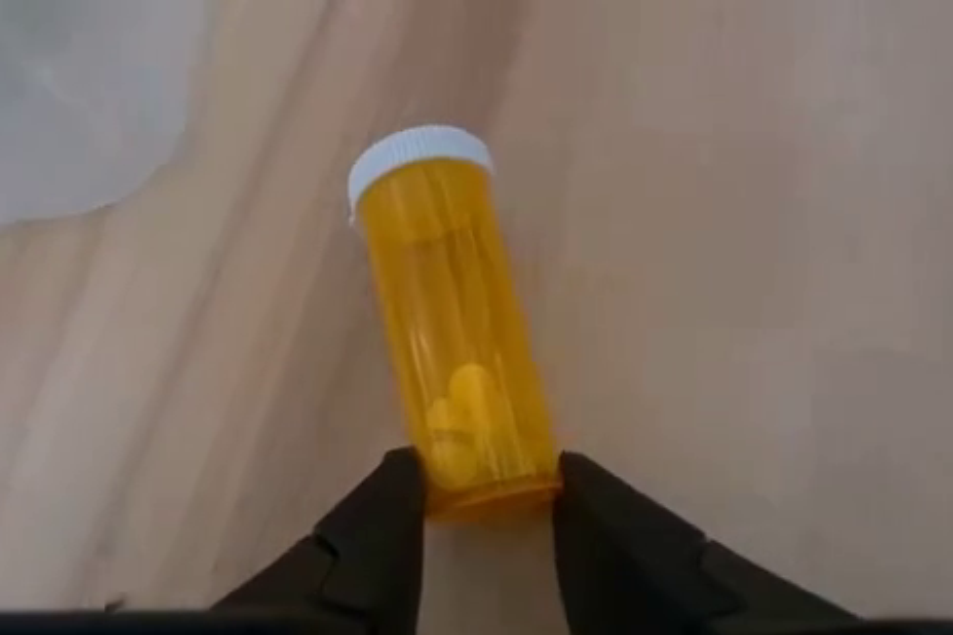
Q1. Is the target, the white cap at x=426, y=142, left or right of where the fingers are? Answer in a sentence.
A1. The white cap at x=426, y=142 is positioned to the gripper's left.

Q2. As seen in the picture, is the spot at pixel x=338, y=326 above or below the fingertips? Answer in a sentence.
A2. In the picture, the spot at pixel x=338, y=326 is above the fingertips.

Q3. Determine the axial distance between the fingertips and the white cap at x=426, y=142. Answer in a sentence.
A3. The forward distance from the fingertips along the approach axis to the white cap at x=426, y=142 is 2.3 cm.

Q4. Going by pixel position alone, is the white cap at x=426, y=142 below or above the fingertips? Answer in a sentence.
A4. In the camera image, the white cap at x=426, y=142 is above the fingertips.

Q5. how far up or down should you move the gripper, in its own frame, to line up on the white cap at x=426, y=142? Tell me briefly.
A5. Shift 5.4 cm up.

